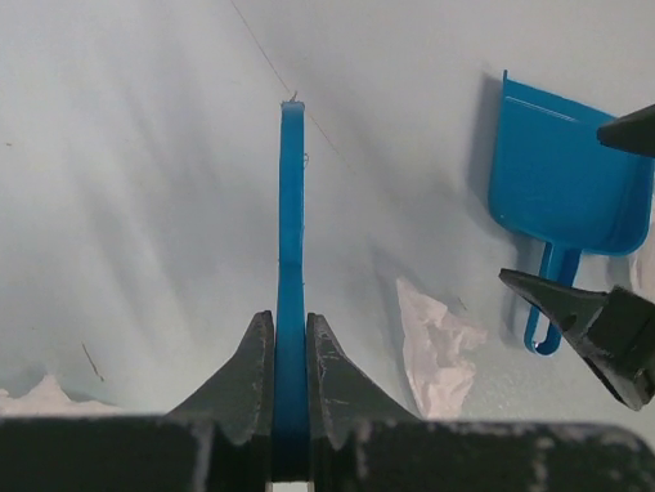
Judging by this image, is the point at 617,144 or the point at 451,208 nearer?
the point at 617,144

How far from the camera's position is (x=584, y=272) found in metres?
0.364

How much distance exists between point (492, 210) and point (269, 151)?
6.22 inches

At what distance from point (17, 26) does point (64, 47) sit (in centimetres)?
3.2

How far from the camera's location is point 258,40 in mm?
340

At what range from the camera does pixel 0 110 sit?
30.1cm

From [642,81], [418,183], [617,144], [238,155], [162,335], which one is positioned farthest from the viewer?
[642,81]

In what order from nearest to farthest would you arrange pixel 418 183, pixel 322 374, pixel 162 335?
pixel 322 374 → pixel 162 335 → pixel 418 183

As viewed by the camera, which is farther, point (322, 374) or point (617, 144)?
point (617, 144)

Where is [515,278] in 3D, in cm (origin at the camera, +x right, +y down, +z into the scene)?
(8.9, 1.6, 24.3)

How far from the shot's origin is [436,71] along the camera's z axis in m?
0.363

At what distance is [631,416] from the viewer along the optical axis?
355 millimetres

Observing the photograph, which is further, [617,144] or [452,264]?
[452,264]

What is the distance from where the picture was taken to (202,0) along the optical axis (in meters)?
0.336

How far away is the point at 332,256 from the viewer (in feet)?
1.082

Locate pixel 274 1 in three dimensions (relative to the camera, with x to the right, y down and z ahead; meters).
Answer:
(-0.036, -0.167, 0.346)

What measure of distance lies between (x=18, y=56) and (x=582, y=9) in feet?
1.316

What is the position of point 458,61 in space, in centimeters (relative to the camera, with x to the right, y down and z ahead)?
(9.3, -13.2, 36.7)

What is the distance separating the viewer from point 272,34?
343 millimetres

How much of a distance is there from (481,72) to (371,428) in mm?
377

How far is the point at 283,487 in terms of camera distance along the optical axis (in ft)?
0.294

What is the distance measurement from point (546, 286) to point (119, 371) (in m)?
0.239

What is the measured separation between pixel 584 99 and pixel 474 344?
201 mm
